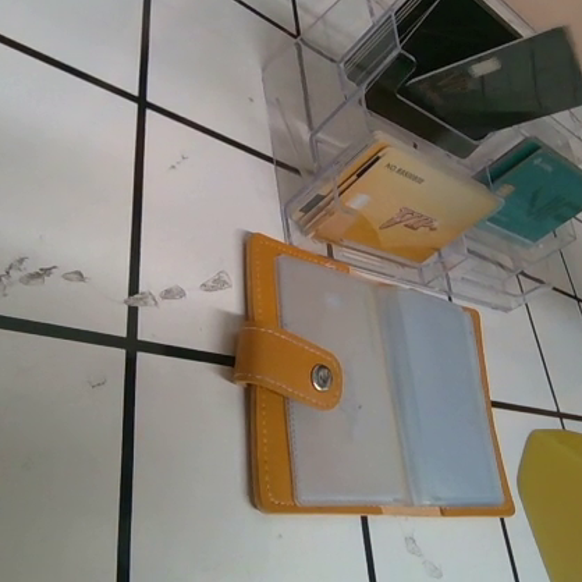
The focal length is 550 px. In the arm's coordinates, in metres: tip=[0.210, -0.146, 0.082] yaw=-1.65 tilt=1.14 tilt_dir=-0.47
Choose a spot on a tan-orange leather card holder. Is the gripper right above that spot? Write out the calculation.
Tan-orange leather card holder: at (277, 362)
Going straight down, the gripper lands at: (67, 497)
Gap right in the image: about 0.060 m
Gap up in the image: about 0.046 m
Image right, in the arm's axes = (cos(yaw), sin(yaw)) = (cos(-1.65), sin(-1.65)) = (-0.079, -0.997)
Image up, in the arm's axes = (-sin(yaw), cos(yaw)) = (0.997, -0.079)
Move = gap right * image right + gap up * image up = 0.060 * (-0.079, -0.997) + 0.046 * (0.997, -0.079) = (0.041, -0.063) m
Target = tip + move = (0.210, -0.146) + (0.041, -0.063) = (0.251, -0.209) m
Distance to move = sqrt(0.041^2 + (-0.063)^2) = 0.075 m
Lined up (within 0.02 m)? 0.075 >= 0.02, so no
